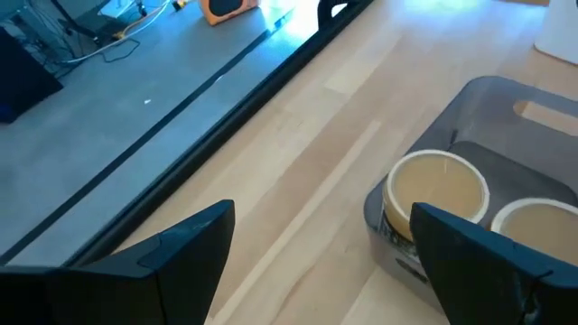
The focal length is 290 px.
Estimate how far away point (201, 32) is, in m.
2.087
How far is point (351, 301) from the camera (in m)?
0.253
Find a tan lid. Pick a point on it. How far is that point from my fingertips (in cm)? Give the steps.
Where the fingertips would meet: at (318, 216), depth ≈ 11.0 cm
Tan lid: at (434, 179), depth ≈ 18.1 cm
Forward = object depth - fingertip depth = 18.1 - 11.0 = 7.1 cm
Right of the fingertips ≈ 7.9 cm
Down from the fingertips ≈ -1.1 cm
Straight-line distance = sqrt(forward^2 + right^2 + down^2) = sqrt(7.1^2 + 7.9^2 + (-1.1)^2) = 10.7 cm
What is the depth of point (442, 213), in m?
0.091
